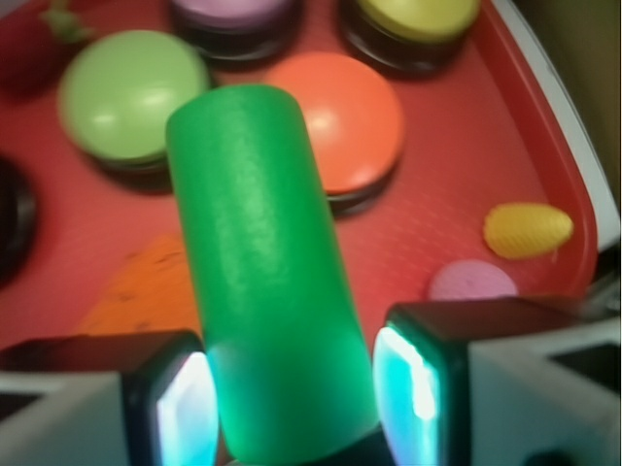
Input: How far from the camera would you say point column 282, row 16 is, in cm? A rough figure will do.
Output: 17 cm
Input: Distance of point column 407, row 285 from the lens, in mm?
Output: 184 mm
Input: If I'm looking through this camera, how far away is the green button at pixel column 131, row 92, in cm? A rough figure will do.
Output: 15 cm
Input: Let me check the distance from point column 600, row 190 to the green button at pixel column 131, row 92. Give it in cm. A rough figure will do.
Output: 30 cm
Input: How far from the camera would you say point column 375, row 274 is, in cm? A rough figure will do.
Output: 18 cm
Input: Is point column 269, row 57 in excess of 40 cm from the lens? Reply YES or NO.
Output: NO
